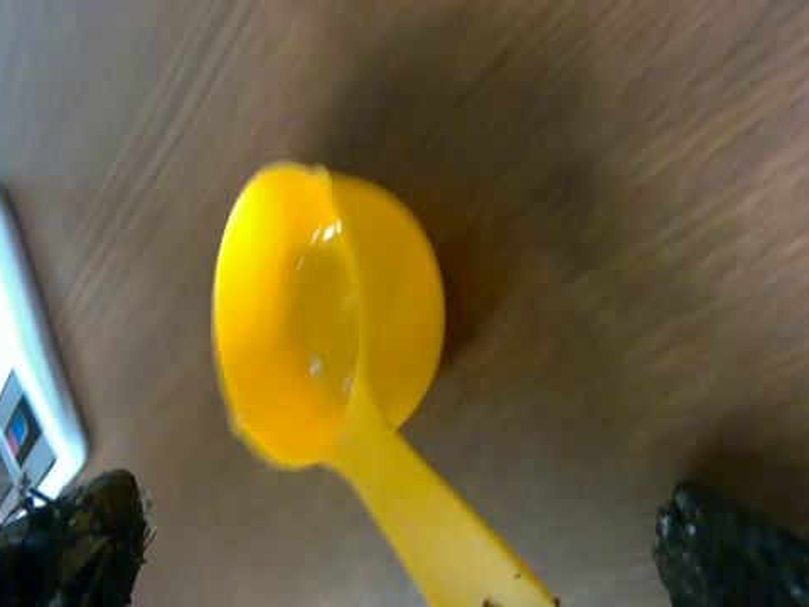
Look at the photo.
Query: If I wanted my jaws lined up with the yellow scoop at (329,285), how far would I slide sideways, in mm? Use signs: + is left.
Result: 20
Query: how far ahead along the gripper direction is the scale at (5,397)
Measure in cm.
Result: 17.7
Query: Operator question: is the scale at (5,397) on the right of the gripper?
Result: No.
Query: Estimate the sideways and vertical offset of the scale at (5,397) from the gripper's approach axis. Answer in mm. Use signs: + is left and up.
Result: (223, -101)
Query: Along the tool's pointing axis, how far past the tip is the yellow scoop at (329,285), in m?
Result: 0.058
